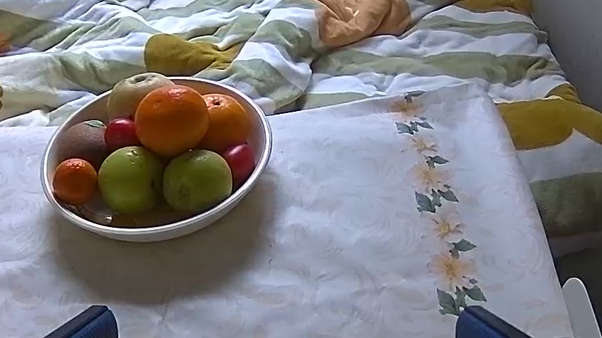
Which side of the large orange at (x=169, y=119) do I nudge, right or left, so it ends up farther from the middle of the image?

Right.

If the image centre were the origin and the x-axis pointed right, would the large orange at (x=169, y=119)'s x value be negative or positive?

Negative.

To protect a centred gripper from the white bowl at (x=95, y=218), on which side should a bumper pad go, right or left?

Left.

